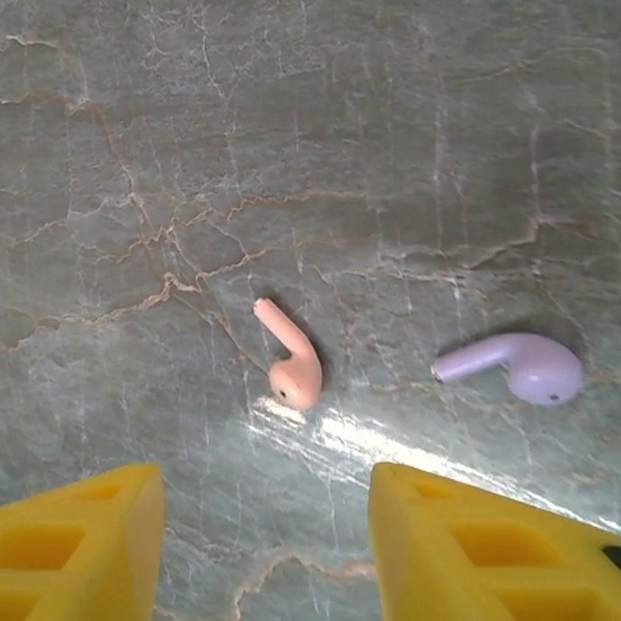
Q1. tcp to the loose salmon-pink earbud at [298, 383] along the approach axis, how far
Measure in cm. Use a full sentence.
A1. In the gripper's forward direction, the gap from the tips to the loose salmon-pink earbud at [298, 383] measures 5.2 cm.

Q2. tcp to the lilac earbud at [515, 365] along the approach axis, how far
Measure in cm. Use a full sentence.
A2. In the gripper's forward direction, the gap from the tips to the lilac earbud at [515, 365] measures 3.4 cm.

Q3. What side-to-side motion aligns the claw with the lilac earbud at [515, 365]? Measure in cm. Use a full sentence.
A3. To be in line with the lilac earbud at [515, 365], the fingertips should slide 5.7 cm right.

